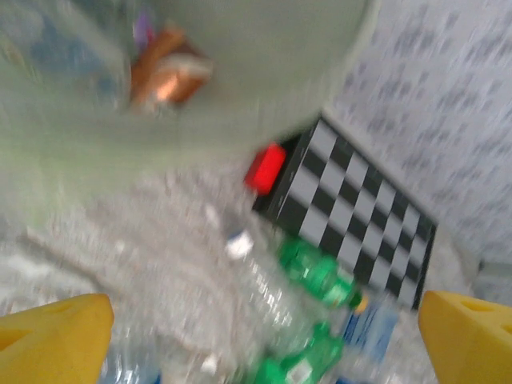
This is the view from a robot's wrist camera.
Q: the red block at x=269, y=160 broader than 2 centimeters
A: Yes.
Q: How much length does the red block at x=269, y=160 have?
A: 7.2 centimeters.
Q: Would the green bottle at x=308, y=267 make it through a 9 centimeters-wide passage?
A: Yes.
